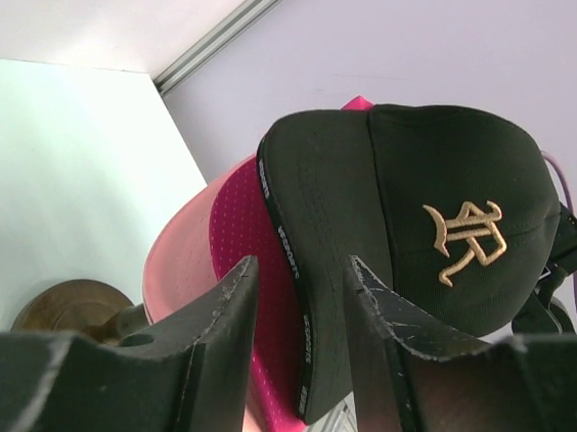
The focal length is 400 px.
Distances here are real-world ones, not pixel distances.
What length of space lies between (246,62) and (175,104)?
0.617 ft

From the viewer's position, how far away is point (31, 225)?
0.499m

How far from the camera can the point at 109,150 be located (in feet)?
2.124

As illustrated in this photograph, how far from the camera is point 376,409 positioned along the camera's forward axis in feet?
0.263

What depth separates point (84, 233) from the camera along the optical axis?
0.552 metres

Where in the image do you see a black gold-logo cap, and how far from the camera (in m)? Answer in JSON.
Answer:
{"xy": [439, 221], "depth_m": 0.225}

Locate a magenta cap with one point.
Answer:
[236,246]

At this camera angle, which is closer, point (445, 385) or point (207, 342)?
point (445, 385)

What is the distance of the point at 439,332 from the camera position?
0.254 ft

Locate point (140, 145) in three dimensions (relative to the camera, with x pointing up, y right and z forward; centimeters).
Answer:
(12.4, -25.8, 70.8)

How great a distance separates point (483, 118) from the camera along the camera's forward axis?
0.825ft

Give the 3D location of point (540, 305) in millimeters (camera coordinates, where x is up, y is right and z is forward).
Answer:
(-92, 259, 396)

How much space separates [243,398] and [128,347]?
55mm

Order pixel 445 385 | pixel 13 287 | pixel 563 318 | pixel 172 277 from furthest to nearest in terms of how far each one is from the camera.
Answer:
pixel 13 287 > pixel 563 318 > pixel 172 277 > pixel 445 385

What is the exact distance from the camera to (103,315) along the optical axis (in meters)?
0.496

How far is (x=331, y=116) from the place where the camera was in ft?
0.747

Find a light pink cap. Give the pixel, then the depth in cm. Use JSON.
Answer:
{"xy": [173, 270], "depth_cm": 19.8}

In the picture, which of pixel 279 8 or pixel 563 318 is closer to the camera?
pixel 563 318

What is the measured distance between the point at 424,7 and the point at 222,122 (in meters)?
0.423

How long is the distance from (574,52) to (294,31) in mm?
444
